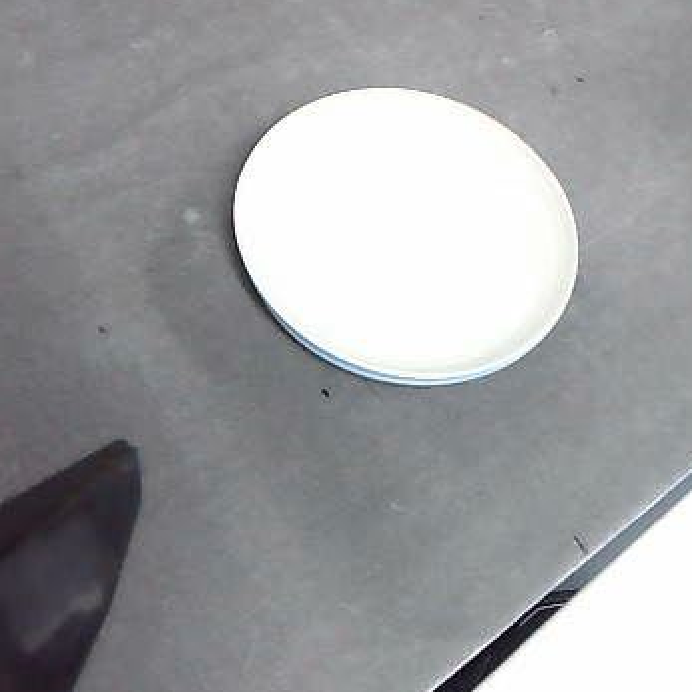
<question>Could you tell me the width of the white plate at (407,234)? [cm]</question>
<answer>The span of the white plate at (407,234) from edge to edge is 20.7 cm.</answer>
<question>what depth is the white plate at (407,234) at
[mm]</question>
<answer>In this image, the depth of the white plate at (407,234) is roughly 543 mm.</answer>
